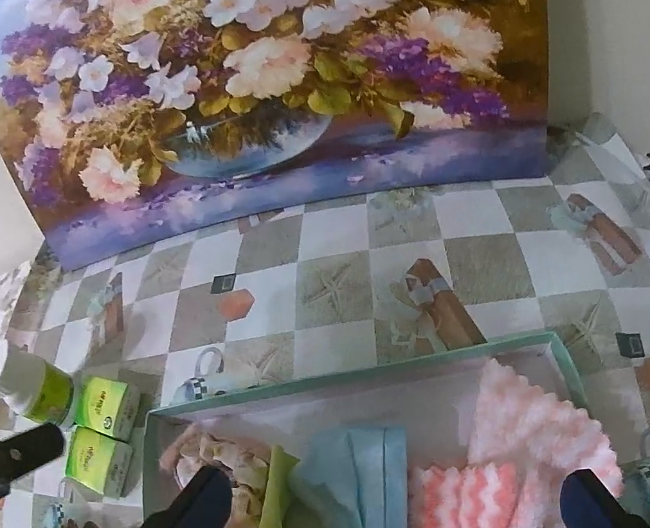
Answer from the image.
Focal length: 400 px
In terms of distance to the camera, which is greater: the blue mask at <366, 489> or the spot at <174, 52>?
the spot at <174, 52>
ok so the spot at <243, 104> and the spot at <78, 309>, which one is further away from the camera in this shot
the spot at <78, 309>
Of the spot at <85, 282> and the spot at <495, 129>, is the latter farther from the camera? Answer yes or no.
no
